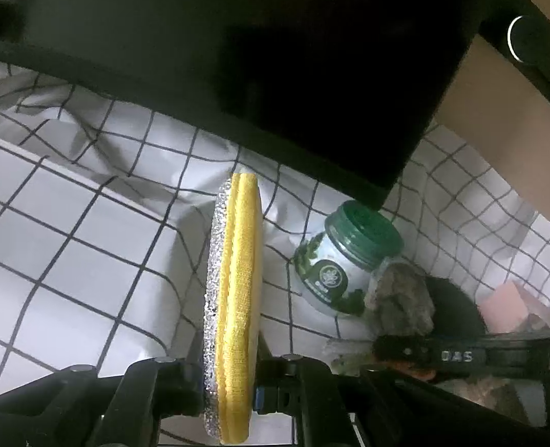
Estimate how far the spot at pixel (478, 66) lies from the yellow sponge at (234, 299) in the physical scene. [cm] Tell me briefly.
Around 45.3 cm, point to point.

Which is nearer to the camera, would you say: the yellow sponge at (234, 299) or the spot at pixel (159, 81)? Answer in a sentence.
The yellow sponge at (234, 299) is closer to the camera.

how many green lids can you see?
just one

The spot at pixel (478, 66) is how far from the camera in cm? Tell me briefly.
Roughly 39.6 cm from the viewpoint.

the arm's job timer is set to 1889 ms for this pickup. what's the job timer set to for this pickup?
it's set to 1889 ms.

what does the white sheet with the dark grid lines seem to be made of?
it looks like some kind of woven fabric.

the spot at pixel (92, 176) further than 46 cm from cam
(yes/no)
No.

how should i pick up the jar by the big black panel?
grip it gently around its sides

